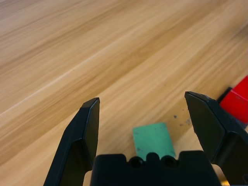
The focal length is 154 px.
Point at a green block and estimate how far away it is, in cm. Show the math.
Position in the image: (151, 140)
Endpoints: (135, 146), (171, 139)
Span in pixels = sqrt((171 - 135)**2 + (146 - 139)**2) = 37 px
Real span ~ 4.0 cm
Distance from the camera = focal length * real span / span in pixels = 154 * 4.0 / 37 = 16.6 cm
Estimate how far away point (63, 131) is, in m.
0.224
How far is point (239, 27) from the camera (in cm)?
32.3
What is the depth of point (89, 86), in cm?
26.9
